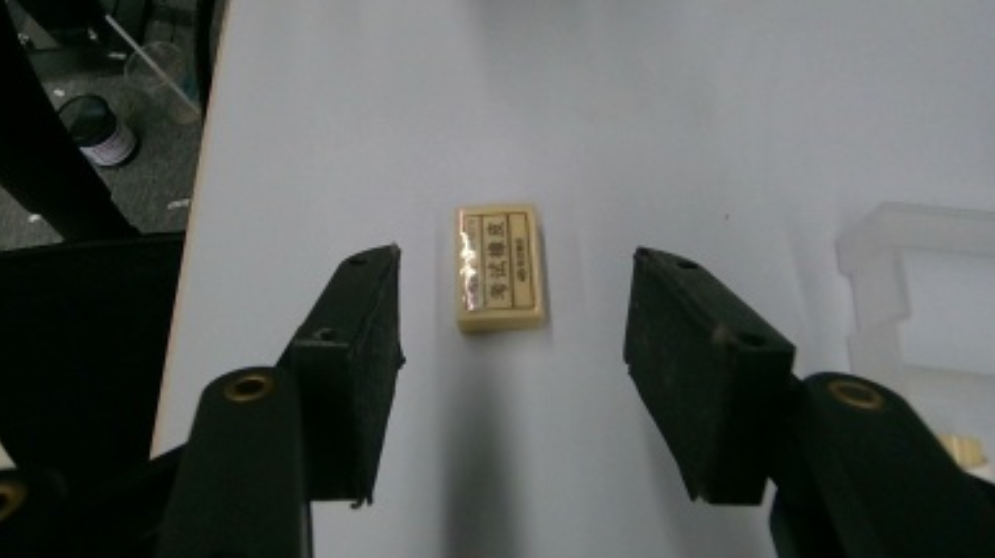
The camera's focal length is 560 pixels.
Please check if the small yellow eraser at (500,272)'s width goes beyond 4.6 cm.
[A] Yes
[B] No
B
